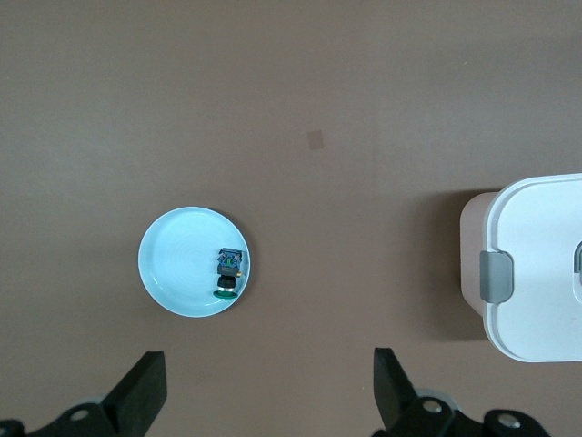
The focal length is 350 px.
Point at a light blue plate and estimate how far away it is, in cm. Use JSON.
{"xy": [180, 245], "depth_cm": 58.8}
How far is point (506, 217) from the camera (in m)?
0.422
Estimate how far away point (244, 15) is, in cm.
55.1
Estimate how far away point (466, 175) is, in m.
0.569
